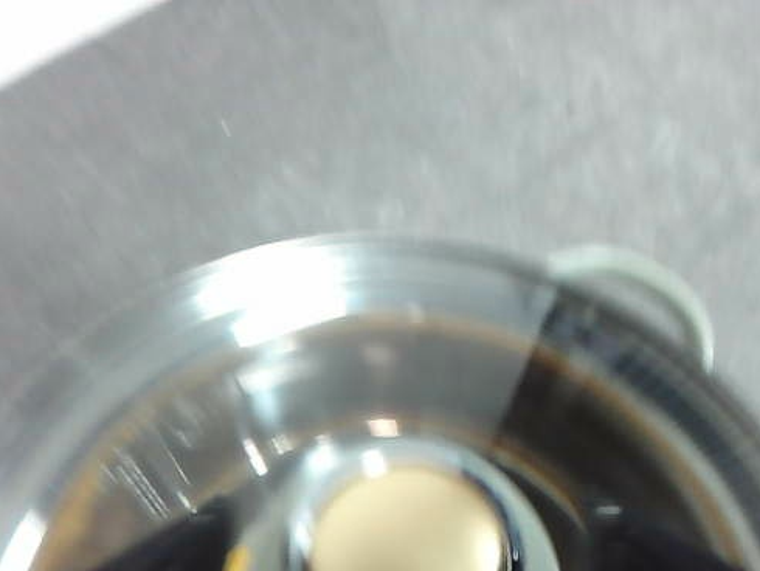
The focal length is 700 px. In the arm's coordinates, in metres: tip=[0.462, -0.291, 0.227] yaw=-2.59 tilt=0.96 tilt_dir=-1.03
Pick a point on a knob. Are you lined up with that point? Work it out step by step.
Knob: at (408, 567)
Spot straight below the gripper: (406, 522)
Gap right in the picture: about 0.000 m
Gap up in the picture: about -0.008 m
Picture right, in the arm's axes = (cos(yaw), sin(yaw)) = (cos(-2.59), sin(-2.59)) = (-0.852, -0.524)
Picture up, in the arm's axes = (-sin(yaw), cos(yaw)) = (0.524, -0.852)
Move = gap right * picture right + gap up * picture up = 0.000 * (-0.852, -0.524) + (-0.008) * (0.524, -0.852) = (-0.004, 0.007) m
New position = tip + move = (0.462, -0.291) + (-0.004, 0.007) = (0.458, -0.284) m
Distance to move = sqrt((-0.004)^2 + 0.007^2) = 0.008 m
Lined up (within 0.02 m)? 0.008 < 0.02, so yes
